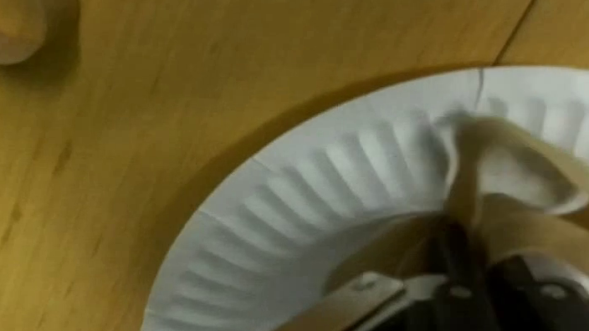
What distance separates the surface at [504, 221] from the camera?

~0.149 m

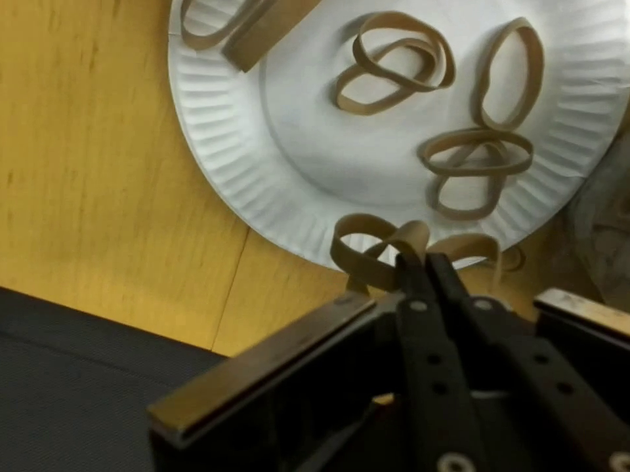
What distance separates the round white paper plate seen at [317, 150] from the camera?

~0.277 m

